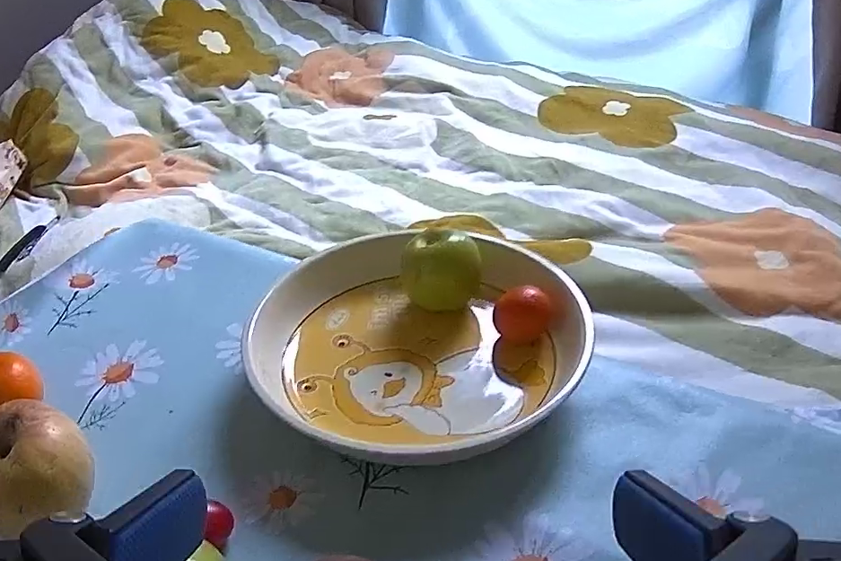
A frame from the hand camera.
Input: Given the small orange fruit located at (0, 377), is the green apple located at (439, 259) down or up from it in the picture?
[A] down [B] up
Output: [B]
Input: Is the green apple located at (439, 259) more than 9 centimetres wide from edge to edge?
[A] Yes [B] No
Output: [B]
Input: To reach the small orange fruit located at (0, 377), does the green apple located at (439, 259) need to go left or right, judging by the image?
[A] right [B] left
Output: [B]
